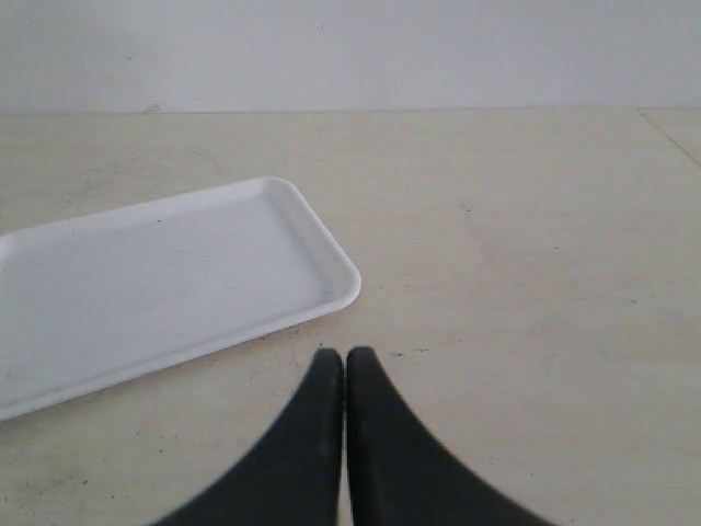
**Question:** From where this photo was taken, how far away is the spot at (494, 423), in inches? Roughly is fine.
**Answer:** Approximately 12 in.

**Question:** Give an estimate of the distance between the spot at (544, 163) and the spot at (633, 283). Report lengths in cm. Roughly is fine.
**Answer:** Somewhere around 18 cm.

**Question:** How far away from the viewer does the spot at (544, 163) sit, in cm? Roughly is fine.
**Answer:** Approximately 55 cm.

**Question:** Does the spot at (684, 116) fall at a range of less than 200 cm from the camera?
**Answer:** yes

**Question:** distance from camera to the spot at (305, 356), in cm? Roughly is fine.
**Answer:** About 35 cm.

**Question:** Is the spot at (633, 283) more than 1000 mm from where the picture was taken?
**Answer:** no

